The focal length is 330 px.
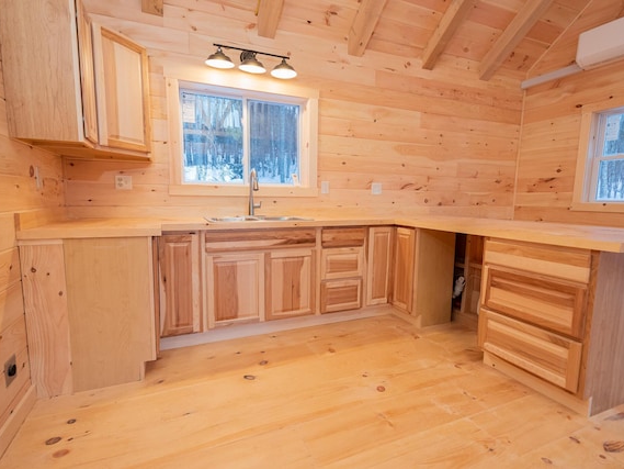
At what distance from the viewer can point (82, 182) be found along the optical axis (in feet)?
7.55

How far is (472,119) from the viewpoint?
3668 millimetres

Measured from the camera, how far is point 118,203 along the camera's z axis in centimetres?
240

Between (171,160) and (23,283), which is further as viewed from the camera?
(171,160)

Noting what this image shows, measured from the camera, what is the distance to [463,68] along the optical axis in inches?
139

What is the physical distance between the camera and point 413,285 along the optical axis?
2.65 meters

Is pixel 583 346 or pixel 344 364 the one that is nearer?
pixel 583 346

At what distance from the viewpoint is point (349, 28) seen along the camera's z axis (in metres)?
2.90

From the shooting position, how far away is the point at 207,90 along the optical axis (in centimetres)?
262

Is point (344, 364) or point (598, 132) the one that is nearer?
point (344, 364)

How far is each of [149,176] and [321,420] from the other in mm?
2046

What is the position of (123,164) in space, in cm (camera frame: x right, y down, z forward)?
(-138, -51, 238)

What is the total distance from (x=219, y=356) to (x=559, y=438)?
182 centimetres

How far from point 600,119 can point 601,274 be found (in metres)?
2.69

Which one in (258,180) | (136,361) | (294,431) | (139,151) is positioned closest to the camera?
(294,431)

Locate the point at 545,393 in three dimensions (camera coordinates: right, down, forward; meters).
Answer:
(1.25, 0.85, 1.79)

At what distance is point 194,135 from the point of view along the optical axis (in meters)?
2.64

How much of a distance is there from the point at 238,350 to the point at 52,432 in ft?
3.40

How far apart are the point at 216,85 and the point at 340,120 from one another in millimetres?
1124

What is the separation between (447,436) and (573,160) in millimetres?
3331

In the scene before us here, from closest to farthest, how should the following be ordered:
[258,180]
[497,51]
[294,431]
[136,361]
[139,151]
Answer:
[294,431], [136,361], [139,151], [258,180], [497,51]

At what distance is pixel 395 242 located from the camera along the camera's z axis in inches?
111

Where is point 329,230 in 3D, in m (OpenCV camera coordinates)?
(0.13, -0.03, 2.53)
